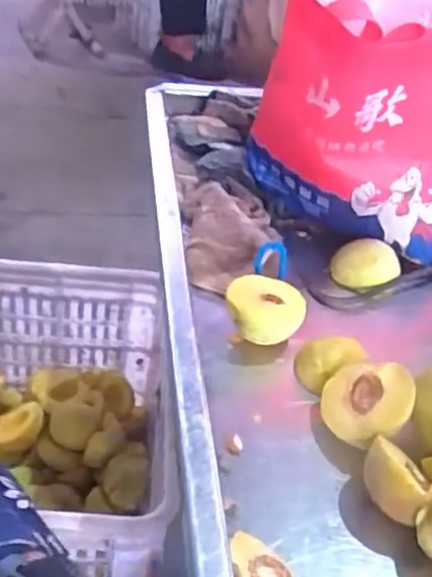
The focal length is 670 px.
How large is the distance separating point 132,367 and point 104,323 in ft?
0.268

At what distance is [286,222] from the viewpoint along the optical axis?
0.716 m

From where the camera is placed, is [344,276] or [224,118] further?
[224,118]

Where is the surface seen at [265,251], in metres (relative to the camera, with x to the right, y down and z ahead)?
(0.043, -0.032, 0.604)

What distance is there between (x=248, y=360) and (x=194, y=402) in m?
0.117

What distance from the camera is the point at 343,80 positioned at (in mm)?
555

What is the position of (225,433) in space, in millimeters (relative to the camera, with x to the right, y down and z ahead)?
(6, 105, 475)

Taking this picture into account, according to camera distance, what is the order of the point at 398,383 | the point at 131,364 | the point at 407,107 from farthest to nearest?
1. the point at 131,364
2. the point at 407,107
3. the point at 398,383

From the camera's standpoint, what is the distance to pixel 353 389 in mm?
485

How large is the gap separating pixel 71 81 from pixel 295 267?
1.369 metres

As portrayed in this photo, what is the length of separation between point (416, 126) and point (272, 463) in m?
0.321

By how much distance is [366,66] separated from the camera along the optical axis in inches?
21.40

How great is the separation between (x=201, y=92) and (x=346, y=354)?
0.440 m

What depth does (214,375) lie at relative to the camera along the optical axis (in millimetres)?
529

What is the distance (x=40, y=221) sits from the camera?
1.327 m

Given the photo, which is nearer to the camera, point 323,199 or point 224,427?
point 224,427

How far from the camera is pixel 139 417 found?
820mm

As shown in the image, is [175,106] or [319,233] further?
[175,106]

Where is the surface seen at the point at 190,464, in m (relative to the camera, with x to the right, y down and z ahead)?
(-0.015, 0.105, 0.393)

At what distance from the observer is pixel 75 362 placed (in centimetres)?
85.0

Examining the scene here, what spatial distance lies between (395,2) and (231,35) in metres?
1.457

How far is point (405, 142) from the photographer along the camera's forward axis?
1.990 ft

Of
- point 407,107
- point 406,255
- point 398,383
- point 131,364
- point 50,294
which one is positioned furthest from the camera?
point 131,364
